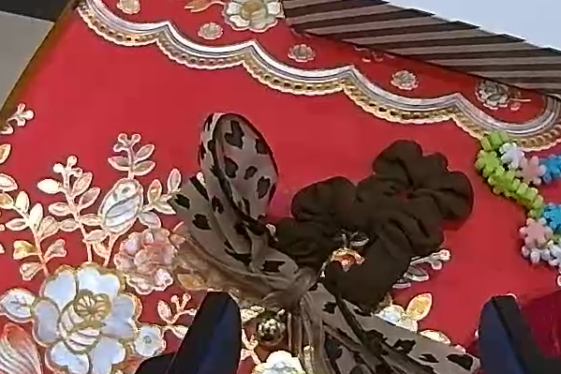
If the image is covered over from the top downward, is the leopard-print bow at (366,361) hidden before the brown velvet scrunchie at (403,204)? Answer: no
If a horizontal line swept down the image from its top edge, which would it touch first, the leopard-print bow or the brown velvet scrunchie? Answer: the brown velvet scrunchie
